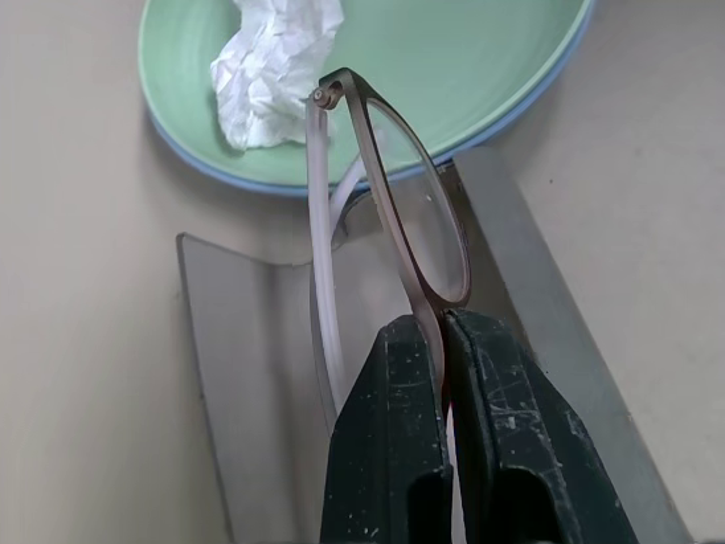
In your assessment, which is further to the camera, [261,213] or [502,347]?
[261,213]

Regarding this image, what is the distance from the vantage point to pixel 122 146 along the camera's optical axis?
253mm

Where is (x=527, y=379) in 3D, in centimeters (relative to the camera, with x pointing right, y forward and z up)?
(2.3, 7.3, -1.5)

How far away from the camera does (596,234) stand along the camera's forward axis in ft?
0.572

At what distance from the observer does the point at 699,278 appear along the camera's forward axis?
6.35 inches

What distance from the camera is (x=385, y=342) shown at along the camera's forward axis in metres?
0.083

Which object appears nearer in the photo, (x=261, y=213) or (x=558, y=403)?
(x=558, y=403)

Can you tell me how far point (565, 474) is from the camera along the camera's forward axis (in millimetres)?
60

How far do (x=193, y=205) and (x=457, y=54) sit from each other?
12.8 centimetres

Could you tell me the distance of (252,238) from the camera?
8.42 inches

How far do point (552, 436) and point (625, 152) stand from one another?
0.492ft

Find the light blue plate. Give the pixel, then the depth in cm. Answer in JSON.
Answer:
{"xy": [536, 89], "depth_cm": 17.6}

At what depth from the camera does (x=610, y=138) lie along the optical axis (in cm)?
18.4

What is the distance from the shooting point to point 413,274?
0.101 metres

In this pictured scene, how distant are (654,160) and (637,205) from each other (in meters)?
0.018

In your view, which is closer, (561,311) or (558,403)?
(558,403)

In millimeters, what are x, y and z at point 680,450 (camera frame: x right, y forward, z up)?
(92, 147, -52)

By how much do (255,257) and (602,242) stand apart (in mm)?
129

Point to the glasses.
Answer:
(390, 215)
